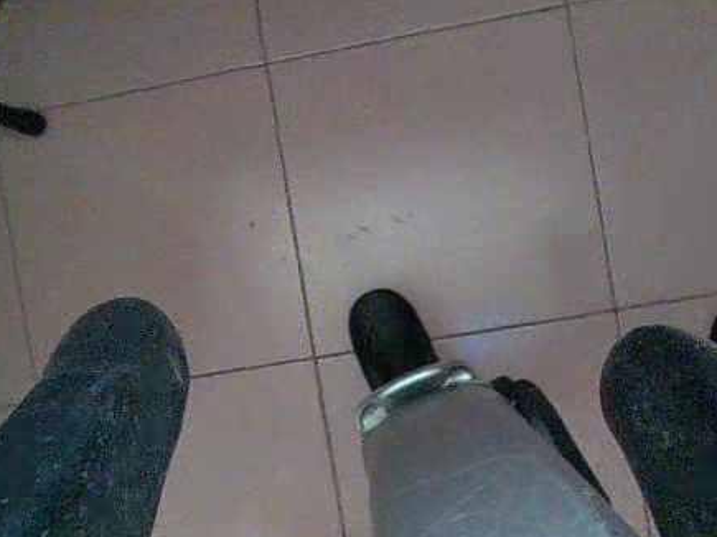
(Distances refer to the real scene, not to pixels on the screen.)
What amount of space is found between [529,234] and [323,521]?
0.354 m

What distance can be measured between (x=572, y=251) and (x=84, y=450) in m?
0.621

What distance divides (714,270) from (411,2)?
0.383 m

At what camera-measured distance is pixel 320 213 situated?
66.3cm

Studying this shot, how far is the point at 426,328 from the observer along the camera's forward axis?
0.653m

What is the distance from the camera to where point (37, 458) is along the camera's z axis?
2.40 inches

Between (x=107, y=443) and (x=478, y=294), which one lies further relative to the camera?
(x=478, y=294)

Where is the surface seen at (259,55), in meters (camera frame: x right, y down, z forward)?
(-0.097, -0.210, 0.668)

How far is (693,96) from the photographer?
622 millimetres

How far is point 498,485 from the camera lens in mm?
170

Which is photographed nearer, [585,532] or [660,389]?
[660,389]

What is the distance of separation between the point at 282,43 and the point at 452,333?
329 mm

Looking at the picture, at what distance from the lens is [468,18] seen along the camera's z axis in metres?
0.645

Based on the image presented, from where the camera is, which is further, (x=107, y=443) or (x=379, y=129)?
(x=379, y=129)

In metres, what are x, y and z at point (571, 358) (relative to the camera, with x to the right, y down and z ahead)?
(0.207, 0.088, 0.639)

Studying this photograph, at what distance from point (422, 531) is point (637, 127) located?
559mm

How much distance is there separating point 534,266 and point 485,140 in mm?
129

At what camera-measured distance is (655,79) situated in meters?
0.625

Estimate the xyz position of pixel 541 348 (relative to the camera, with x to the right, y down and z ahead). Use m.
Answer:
(0.178, 0.078, 0.642)

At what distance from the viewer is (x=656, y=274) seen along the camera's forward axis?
2.060ft

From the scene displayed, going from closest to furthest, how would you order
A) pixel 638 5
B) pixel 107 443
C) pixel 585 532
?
pixel 107 443, pixel 585 532, pixel 638 5

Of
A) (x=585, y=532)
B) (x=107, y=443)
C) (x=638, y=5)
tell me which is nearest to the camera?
(x=107, y=443)

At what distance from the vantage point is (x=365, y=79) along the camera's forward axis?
65.7cm
